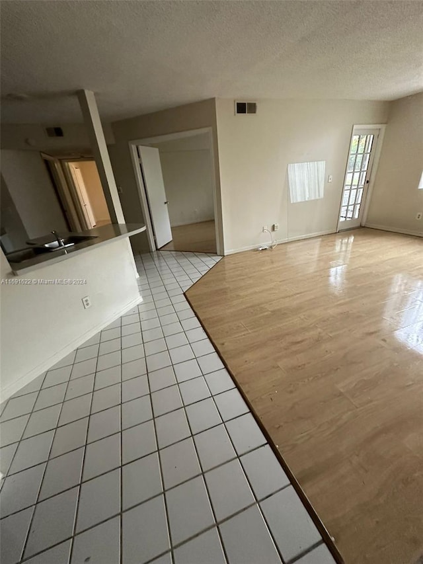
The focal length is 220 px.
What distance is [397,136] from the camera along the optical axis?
405cm

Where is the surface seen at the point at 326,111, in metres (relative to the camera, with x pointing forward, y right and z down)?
(3.72, 1.94, -2.87)

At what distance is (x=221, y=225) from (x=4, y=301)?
2979 mm

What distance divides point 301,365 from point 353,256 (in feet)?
8.46

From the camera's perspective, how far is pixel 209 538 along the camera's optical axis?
2.81 ft

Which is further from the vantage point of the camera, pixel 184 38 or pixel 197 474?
pixel 184 38

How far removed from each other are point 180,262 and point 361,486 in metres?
3.37

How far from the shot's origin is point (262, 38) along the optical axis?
1752 millimetres

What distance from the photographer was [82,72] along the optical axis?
6.65 feet

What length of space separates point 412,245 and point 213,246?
343 centimetres

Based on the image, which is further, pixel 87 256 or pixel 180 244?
pixel 180 244

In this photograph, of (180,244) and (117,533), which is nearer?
(117,533)

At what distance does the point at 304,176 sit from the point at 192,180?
398 cm

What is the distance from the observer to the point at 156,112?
136 inches

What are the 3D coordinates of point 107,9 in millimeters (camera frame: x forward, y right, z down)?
(1331, -627, -1641)

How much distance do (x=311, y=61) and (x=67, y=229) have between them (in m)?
4.98

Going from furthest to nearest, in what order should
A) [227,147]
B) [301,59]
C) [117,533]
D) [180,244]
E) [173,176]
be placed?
1. [173,176]
2. [180,244]
3. [227,147]
4. [301,59]
5. [117,533]

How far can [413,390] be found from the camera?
137 centimetres

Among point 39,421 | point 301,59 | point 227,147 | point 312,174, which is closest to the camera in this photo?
point 39,421

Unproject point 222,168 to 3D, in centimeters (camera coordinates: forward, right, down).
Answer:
(346, 17, -177)

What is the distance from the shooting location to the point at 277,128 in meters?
3.54

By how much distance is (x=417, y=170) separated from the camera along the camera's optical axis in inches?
153

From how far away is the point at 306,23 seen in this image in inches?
63.8
